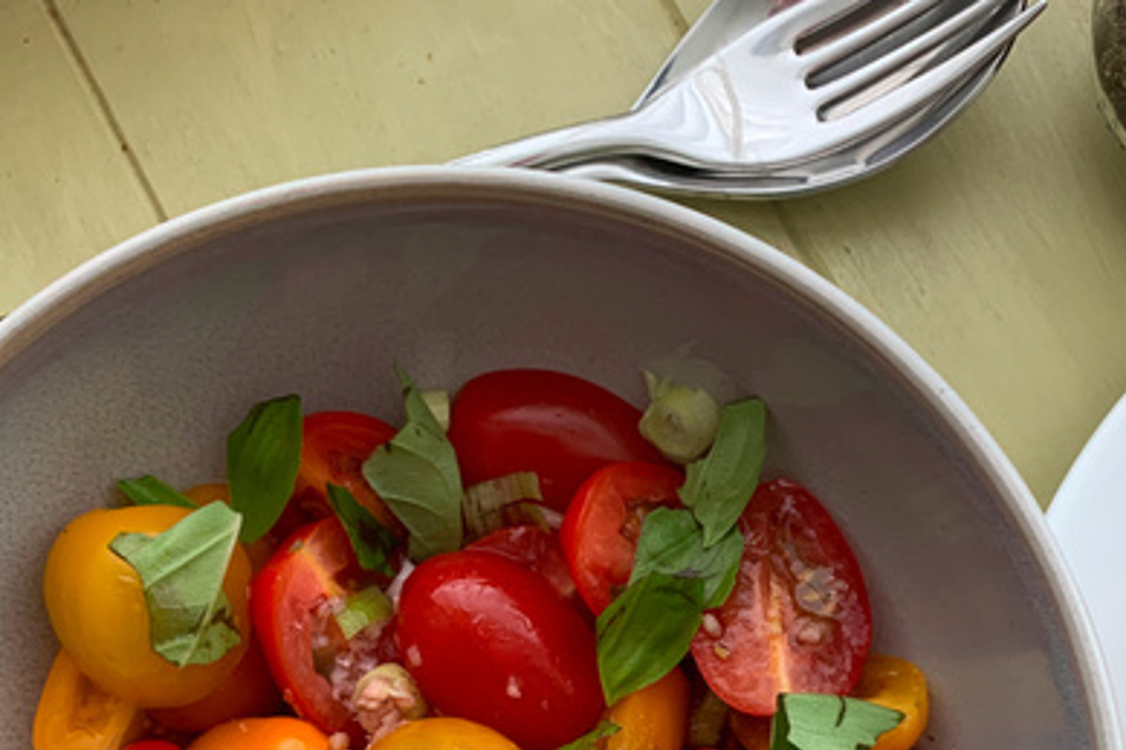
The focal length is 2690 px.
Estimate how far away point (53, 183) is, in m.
0.470
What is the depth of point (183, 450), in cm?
42.7
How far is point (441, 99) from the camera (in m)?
0.479
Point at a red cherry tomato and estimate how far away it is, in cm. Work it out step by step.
Pixel: (788, 606)
Endpoints: (765, 713), (809, 493)
Size in the image = sqrt((809 - 765)^2 + (713 - 493)^2) = 224 px
Actual size ≈ 3.5 cm
Distance from the camera = focal length * actual size / size in the image = 2690 * 3.5 / 224 = 42.0 cm
